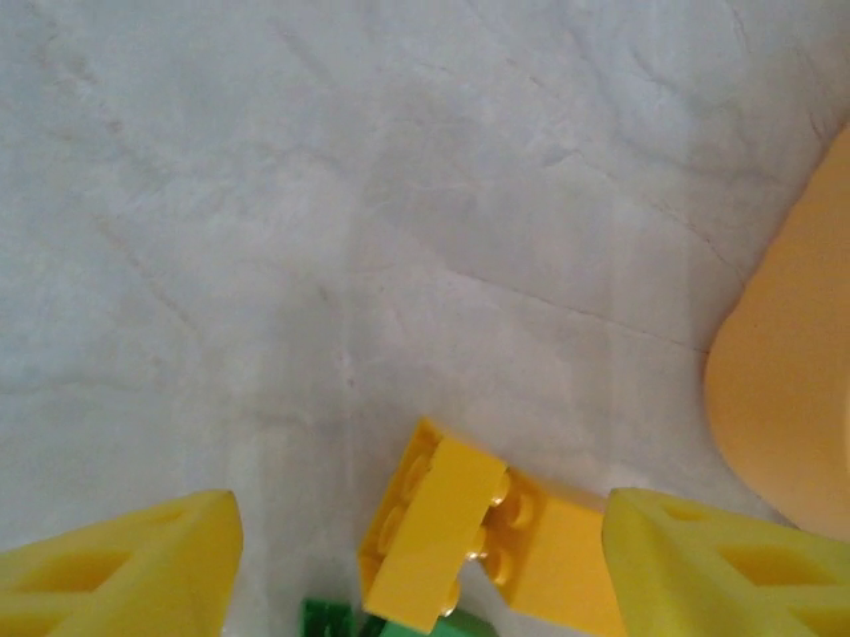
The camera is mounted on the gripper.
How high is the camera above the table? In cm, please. ~16.2 cm
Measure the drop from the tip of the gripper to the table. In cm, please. ~7.0 cm
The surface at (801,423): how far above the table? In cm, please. ~4.9 cm
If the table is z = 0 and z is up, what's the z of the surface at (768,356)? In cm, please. ~3.3 cm
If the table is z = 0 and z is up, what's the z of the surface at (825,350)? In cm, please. ~5.4 cm
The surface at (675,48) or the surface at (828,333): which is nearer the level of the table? the surface at (675,48)
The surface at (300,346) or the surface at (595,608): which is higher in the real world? the surface at (595,608)
